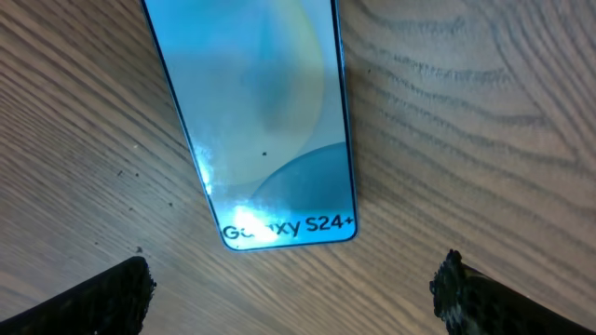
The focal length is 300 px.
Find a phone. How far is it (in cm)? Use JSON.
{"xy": [251, 55], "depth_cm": 12.2}
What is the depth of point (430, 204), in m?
0.159
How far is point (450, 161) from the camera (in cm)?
14.8
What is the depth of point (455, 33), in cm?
12.4
